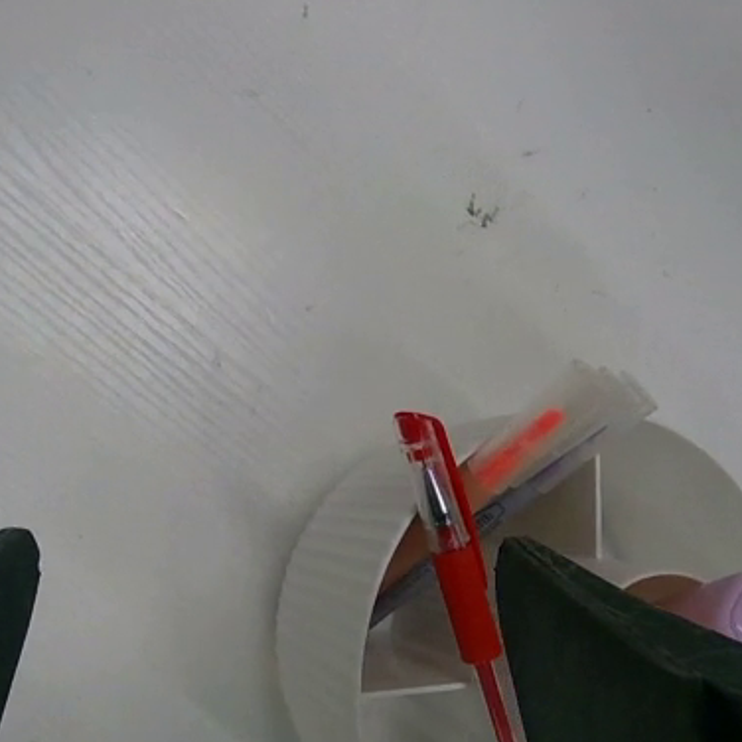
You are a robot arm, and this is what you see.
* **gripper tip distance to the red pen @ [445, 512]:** 0.059 m.
